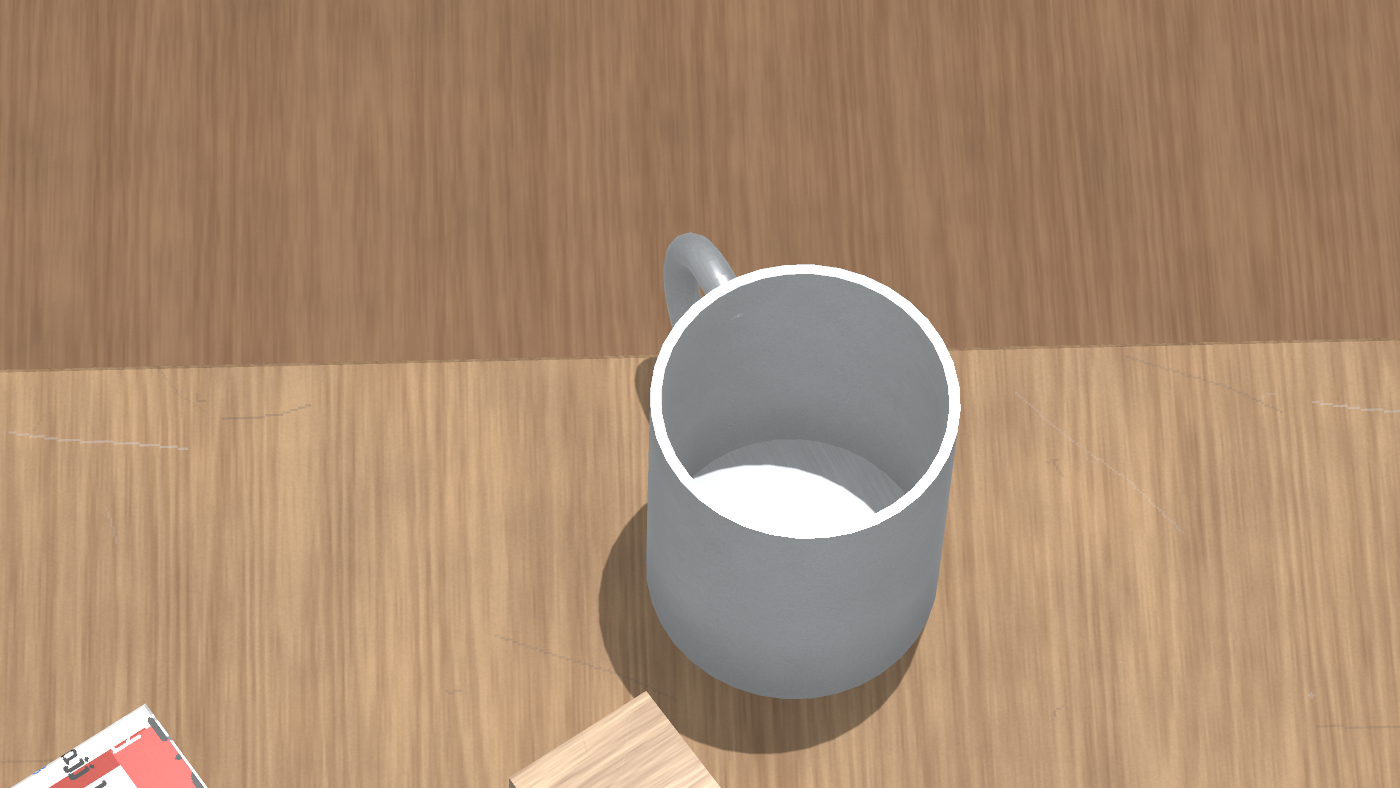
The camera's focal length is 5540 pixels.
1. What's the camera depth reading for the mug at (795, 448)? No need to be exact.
1.6 m.
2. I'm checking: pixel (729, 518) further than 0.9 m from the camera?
Yep.
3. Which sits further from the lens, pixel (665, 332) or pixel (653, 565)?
Pixel (665, 332).
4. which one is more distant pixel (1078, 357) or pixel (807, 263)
Pixel (807, 263).
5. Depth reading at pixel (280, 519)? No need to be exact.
1.6 m.
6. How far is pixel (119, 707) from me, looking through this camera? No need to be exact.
1.6 m.
